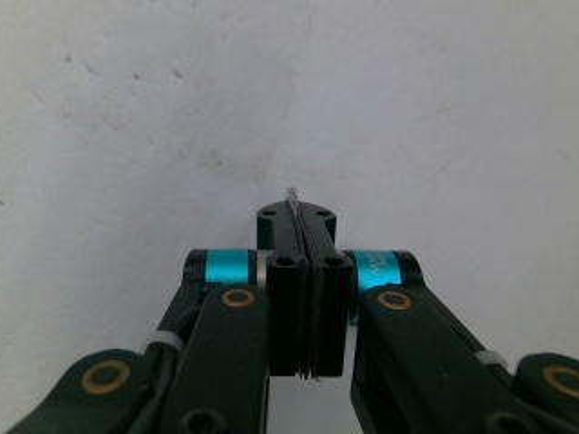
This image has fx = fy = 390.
- Camera-to-point column 337, row 396 range? Report lengths in centimeters.
= 13.1
- Given 9.4 centimetres, is point column 261, row 62 nearer the camera than that?
= Nope.
- Find out if point column 98, row 46 is farther than 20 centimetres from the camera
= Nope.
- Please tell me the depth of point column 127, row 243 as seen from the camera. Report lengths in centimeters.
= 12.7
- What's the distance from my viewpoint to point column 409, row 288? Report lengths in centimeters.
= 8.6
- depth of point column 116, row 40
Report lengths in centimeters.
= 13.0
- I want to know how far point column 136, row 56 is from the camera. Report lengths in centimeters.
= 13.0
